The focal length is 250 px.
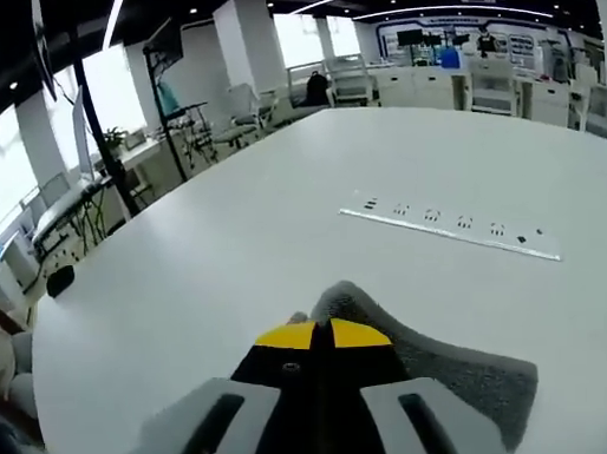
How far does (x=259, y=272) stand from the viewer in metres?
0.273

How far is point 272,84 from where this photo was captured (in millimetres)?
3803

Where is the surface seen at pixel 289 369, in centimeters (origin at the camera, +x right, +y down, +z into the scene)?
(-0.5, 4.8, 7.4)

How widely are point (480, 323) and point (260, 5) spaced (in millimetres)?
5013

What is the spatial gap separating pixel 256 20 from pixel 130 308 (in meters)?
4.683

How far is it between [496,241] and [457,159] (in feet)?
0.700

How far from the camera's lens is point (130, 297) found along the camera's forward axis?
281 mm

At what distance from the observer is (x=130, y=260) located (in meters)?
0.358

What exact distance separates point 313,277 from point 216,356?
123 millimetres

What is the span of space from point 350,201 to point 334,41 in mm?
6494

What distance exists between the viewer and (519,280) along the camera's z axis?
0.166m

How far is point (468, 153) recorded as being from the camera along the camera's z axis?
0.375 metres

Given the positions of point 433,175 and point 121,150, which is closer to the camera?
point 433,175

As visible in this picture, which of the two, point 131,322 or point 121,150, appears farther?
point 121,150

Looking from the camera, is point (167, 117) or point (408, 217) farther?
point (167, 117)

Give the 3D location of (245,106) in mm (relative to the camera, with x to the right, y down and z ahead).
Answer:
(-774, -1548, 2917)

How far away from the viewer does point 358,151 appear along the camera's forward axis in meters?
0.486

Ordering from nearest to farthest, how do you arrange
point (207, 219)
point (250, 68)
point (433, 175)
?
point (433, 175), point (207, 219), point (250, 68)

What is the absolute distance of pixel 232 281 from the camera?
0.271m

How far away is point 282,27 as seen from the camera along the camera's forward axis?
4.116 meters

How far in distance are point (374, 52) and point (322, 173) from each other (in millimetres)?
6862

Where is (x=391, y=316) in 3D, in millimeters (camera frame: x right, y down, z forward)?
(70, 73, 183)

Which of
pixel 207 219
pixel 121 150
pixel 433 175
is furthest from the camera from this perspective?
pixel 121 150
